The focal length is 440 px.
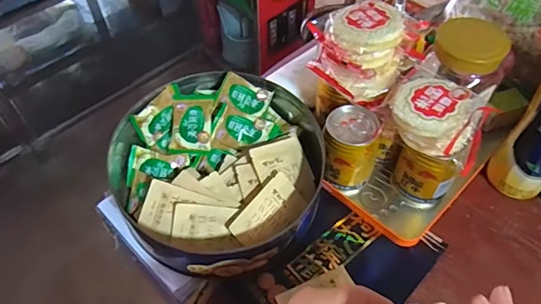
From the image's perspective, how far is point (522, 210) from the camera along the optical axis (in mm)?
491

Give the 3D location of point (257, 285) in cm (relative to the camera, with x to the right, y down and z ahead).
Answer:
(-1.3, 13.2, 43.3)

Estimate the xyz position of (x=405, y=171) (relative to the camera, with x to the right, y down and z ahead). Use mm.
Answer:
(147, 21, 476)

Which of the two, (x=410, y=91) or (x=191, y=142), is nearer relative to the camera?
(x=410, y=91)

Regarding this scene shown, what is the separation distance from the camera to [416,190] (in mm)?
477

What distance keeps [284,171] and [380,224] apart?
12.4cm

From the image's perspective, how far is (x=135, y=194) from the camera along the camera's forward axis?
473 millimetres

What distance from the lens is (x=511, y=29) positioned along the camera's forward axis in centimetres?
55.2

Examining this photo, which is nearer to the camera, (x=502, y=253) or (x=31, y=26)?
(x=502, y=253)

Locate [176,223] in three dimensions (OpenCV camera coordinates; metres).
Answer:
(-0.092, 0.070, 0.431)

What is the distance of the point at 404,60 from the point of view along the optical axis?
1.507ft

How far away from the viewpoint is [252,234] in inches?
17.08

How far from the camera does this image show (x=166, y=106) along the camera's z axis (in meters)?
0.50

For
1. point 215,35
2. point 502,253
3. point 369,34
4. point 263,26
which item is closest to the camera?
point 369,34

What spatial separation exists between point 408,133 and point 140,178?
28.8 cm

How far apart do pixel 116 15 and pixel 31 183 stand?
0.70 m

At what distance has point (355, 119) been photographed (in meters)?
0.47

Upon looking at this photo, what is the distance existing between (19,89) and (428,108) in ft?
4.33

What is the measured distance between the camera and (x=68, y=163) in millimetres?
1583

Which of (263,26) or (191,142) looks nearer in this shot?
(191,142)

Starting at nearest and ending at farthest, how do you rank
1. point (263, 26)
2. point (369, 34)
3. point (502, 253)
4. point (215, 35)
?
1. point (369, 34)
2. point (502, 253)
3. point (263, 26)
4. point (215, 35)

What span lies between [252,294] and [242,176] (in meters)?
0.12

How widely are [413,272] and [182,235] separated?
237 mm
